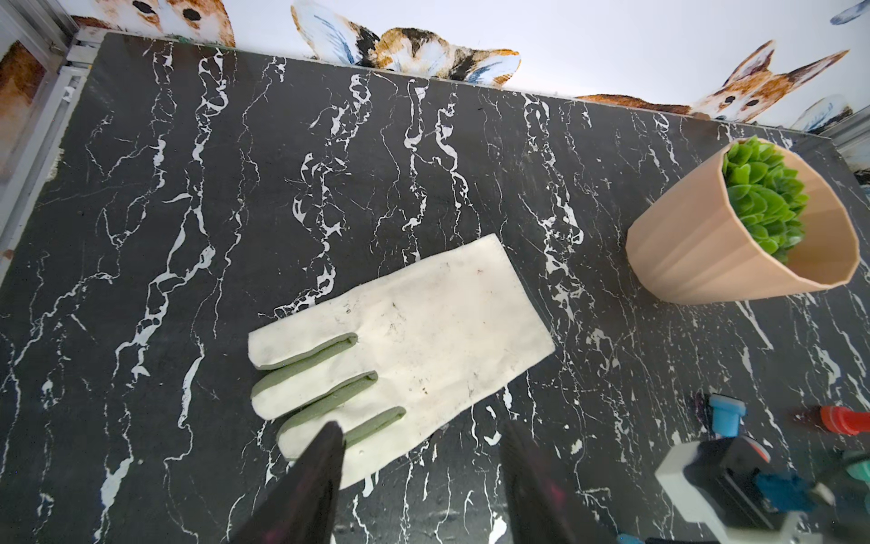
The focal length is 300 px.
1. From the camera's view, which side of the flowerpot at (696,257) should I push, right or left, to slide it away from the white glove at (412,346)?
Left
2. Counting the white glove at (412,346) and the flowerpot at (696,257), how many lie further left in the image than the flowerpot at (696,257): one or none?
One
